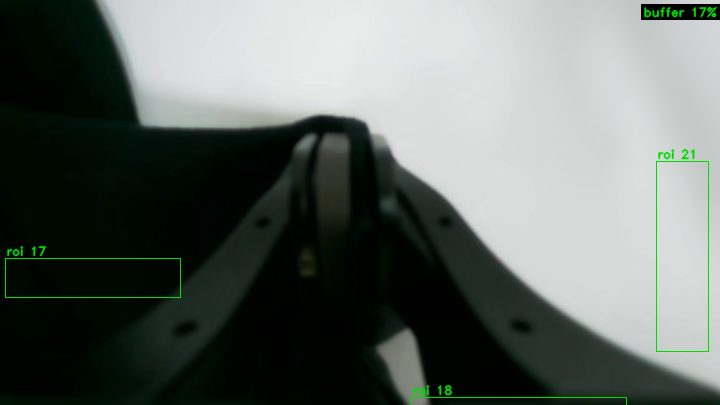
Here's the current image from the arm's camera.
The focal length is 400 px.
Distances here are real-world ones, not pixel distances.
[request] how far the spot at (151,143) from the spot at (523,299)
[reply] 144 mm.
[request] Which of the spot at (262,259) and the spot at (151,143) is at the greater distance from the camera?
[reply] The spot at (151,143).
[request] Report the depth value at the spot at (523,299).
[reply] 65 mm.
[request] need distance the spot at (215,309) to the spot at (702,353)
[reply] 229 mm.
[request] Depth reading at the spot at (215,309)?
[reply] 63 mm.
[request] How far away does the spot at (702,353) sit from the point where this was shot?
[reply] 190 mm.
